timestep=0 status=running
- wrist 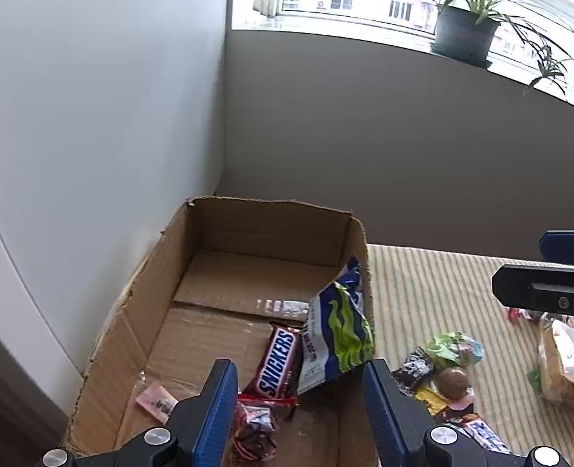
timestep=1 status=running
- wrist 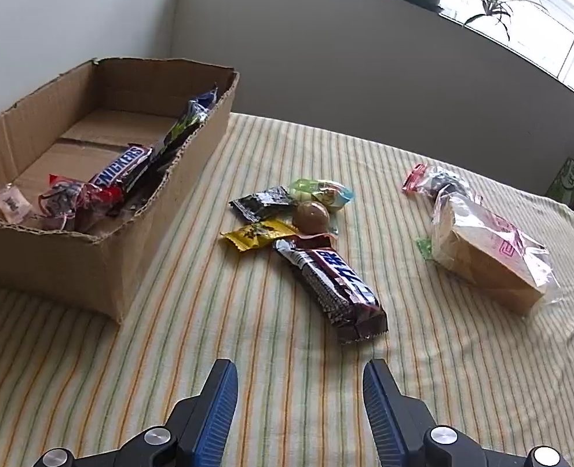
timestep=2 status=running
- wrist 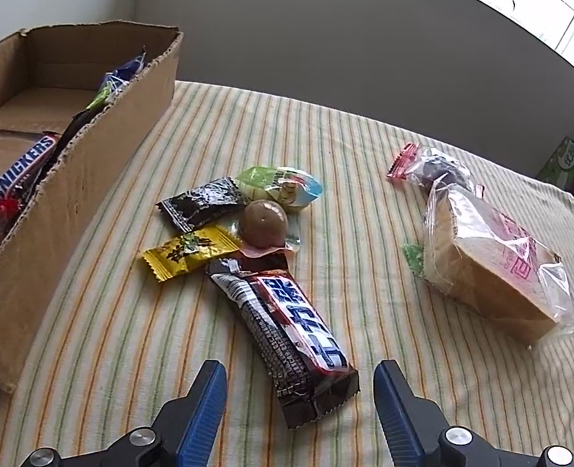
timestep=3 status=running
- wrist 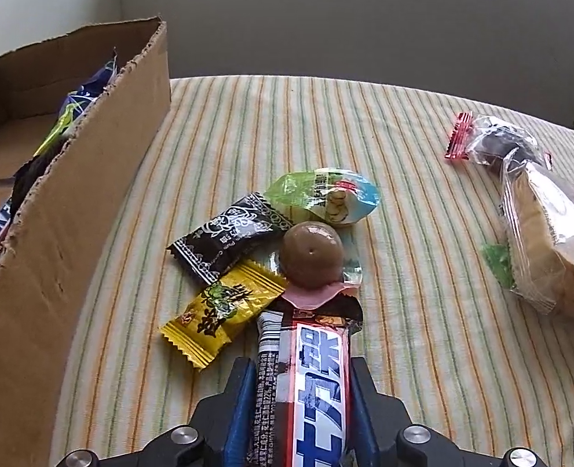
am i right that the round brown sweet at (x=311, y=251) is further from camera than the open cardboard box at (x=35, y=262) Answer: yes
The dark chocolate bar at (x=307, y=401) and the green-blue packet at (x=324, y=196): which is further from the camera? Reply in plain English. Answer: Looks like the green-blue packet.
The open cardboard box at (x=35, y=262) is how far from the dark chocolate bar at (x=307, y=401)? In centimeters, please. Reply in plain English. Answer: About 8.9 cm, straight-line.
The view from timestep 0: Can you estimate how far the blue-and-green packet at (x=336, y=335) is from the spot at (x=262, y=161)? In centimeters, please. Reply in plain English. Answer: That's roughly 60.8 cm.
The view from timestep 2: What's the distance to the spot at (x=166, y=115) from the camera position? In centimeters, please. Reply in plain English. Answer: It's roughly 25.8 cm from the lens.
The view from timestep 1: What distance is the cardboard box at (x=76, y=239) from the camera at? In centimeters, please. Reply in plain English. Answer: The depth is 12.7 cm.
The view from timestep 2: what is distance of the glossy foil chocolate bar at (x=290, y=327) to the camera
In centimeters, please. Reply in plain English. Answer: I'd estimate 13.6 cm.
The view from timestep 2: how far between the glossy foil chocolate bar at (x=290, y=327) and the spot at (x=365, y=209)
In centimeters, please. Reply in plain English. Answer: 12.4 cm or so.
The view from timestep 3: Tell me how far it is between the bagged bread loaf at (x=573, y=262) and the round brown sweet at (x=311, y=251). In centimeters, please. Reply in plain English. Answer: 11.4 cm
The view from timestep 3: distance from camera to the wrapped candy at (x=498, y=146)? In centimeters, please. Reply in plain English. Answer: Estimated at 19.3 cm.
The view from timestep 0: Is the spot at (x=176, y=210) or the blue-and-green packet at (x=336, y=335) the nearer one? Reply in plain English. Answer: The closer one is the blue-and-green packet at (x=336, y=335).
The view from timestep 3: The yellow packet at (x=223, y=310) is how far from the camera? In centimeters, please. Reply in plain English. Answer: I'd estimate 12.5 cm.
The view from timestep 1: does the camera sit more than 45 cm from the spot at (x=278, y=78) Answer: yes
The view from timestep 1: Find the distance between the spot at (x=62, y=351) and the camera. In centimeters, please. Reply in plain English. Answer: About 14.8 cm from the camera.
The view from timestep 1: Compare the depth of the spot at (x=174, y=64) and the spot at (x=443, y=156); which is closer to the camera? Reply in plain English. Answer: The closer one is the spot at (x=174, y=64).
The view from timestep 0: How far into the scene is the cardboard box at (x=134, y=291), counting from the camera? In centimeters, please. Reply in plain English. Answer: Looks like 23.7 cm.
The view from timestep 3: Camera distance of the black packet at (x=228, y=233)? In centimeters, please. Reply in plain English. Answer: It's roughly 14.5 cm from the lens.
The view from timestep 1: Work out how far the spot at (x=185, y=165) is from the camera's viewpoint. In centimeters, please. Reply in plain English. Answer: 20.5 cm, roughly.
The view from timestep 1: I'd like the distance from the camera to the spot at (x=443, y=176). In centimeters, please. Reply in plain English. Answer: It's about 32.4 cm away.
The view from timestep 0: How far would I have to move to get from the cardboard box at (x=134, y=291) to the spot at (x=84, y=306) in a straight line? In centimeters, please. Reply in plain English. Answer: About 4.8 cm apart.
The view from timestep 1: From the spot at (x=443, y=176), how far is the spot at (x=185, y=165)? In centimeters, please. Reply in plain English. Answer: My estimate is 24.5 cm.
